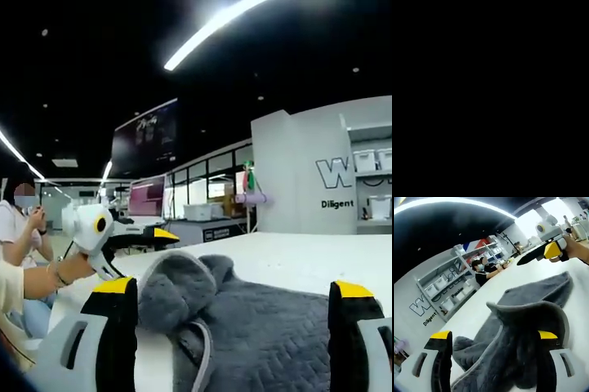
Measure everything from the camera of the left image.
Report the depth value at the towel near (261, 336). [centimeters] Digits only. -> 16.2
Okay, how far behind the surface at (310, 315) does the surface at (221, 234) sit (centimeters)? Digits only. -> 235.2
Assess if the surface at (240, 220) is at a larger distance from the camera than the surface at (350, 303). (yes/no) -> yes
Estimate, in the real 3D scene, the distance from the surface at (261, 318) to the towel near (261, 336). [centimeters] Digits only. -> 4.2
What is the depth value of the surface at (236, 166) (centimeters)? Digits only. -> 411.9
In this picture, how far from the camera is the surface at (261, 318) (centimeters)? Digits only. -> 20.1
